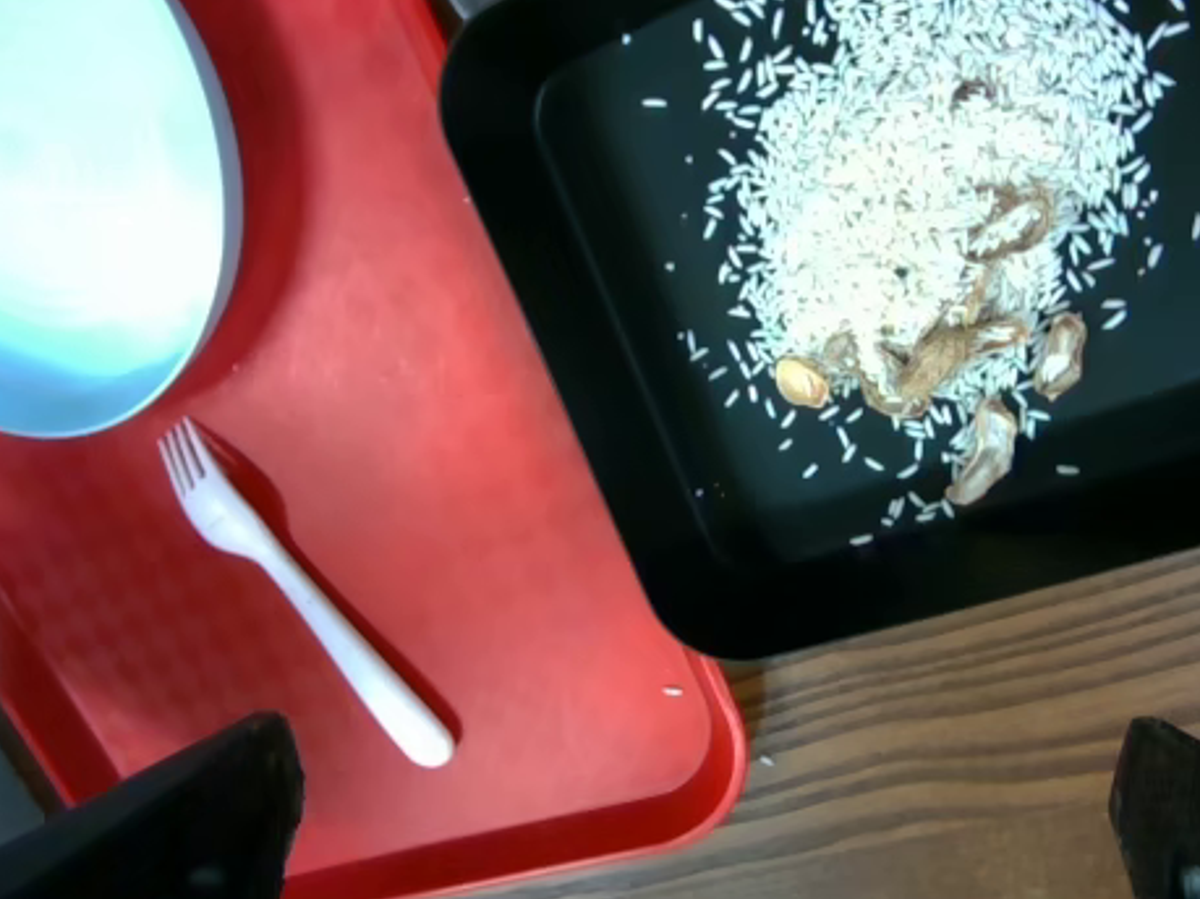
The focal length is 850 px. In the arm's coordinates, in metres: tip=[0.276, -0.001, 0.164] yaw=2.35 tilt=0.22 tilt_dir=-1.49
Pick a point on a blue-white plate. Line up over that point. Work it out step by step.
Blue-white plate: at (61, 189)
Spot straight below the gripper: (805, 406)
Offset right in the picture ≈ -0.252 m
Offset up in the picture ≈ 0.062 m
Picture right, in the arm's axes = (cos(yaw), sin(yaw)) = (cos(2.35), sin(2.35)) = (-0.703, 0.711)
Picture up, in the arm's axes = (-sin(yaw), cos(yaw)) = (-0.711, -0.703)
Move = offset right × picture right + offset up × picture up = -0.252 × (-0.703, 0.711) + 0.062 × (-0.711, -0.703) = (0.133, -0.223) m
Target = tip + move = (0.276, -0.001) + (0.133, -0.223) = (0.409, -0.224) m
Length of the move = √(0.133² + (-0.223)²) = 0.260 m
Lined up before moving (within 0.02 m)? 0.260 ≥ 0.02, so no
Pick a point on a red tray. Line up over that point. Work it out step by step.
Red tray: at (367, 382)
Spot straight below the gripper: (805, 406)
Offset right in the picture ≈ -0.147 m
Offset up in the picture ≈ 0.001 m
Picture right, in the arm's axes = (cos(yaw), sin(yaw)) = (cos(2.35), sin(2.35)) = (-0.703, 0.711)
Picture up, in the arm's axes = (-sin(yaw), cos(yaw)) = (-0.711, -0.703)
Move = offset right × picture right + offset up × picture up = -0.147 × (-0.703, 0.711) + 0.001 × (-0.711, -0.703) = (0.103, -0.105) m
Target = tip + move = (0.276, -0.001) + (0.103, -0.105) = (0.379, -0.106) m
Length of the move = √(0.103² + (-0.105)²) = 0.147 m
Lined up before moving (within 0.02 m)? 0.147 ≥ 0.02, so no
